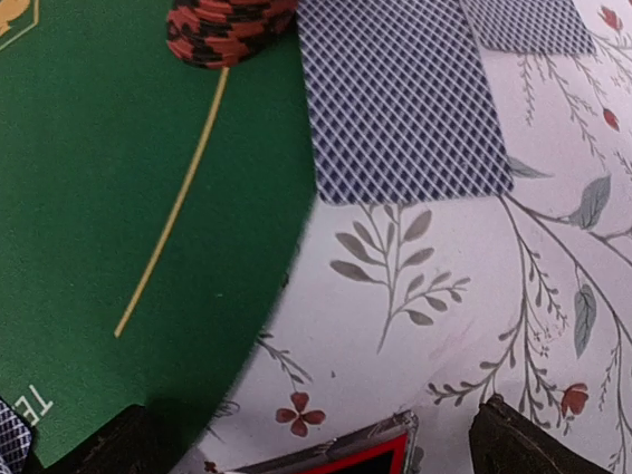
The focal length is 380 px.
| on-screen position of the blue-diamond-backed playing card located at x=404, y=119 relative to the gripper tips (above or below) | above |
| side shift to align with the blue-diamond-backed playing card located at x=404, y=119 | right by 0.029 m |
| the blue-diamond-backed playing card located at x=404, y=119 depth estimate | 0.112 m |
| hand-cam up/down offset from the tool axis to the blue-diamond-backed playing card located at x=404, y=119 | up by 0.072 m |
